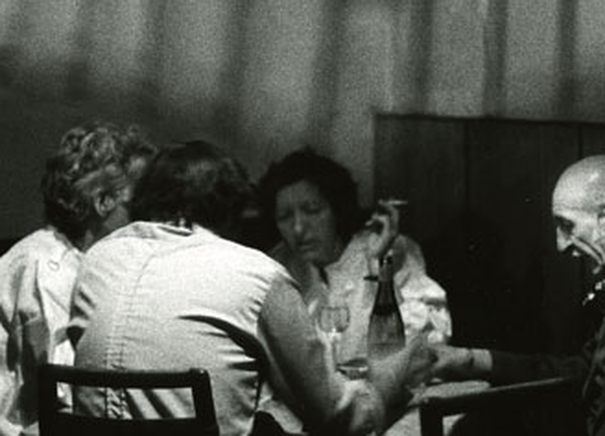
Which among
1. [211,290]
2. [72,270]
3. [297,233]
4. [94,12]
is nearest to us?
[211,290]

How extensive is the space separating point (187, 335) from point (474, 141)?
2.57 meters

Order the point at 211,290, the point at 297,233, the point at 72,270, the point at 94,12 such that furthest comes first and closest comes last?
the point at 94,12, the point at 297,233, the point at 72,270, the point at 211,290

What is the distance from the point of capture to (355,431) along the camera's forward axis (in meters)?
3.27

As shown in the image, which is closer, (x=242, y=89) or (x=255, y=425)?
(x=255, y=425)

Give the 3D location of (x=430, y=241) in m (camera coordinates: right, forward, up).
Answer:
(0.45, 5.74, -0.08)

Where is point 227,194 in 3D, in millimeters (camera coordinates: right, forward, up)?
(-152, 3314, 47)

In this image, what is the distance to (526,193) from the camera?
523 centimetres

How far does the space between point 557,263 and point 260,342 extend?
212cm

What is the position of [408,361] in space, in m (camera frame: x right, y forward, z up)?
(0.23, 3.51, -0.31)

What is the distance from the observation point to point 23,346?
3.94 metres

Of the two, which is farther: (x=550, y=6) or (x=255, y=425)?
(x=550, y=6)

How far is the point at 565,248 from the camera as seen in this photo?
12.7ft

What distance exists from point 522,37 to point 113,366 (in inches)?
109

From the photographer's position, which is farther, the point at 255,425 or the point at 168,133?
the point at 168,133

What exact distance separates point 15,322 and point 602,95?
2.13m

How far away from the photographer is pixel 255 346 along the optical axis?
3.18 m

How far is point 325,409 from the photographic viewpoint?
10.5 ft

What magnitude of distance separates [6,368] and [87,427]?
971 mm

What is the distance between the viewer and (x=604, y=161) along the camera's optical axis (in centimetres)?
383

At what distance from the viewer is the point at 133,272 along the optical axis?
10.5ft

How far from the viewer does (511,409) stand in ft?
9.93

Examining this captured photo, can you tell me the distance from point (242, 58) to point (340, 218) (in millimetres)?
1415
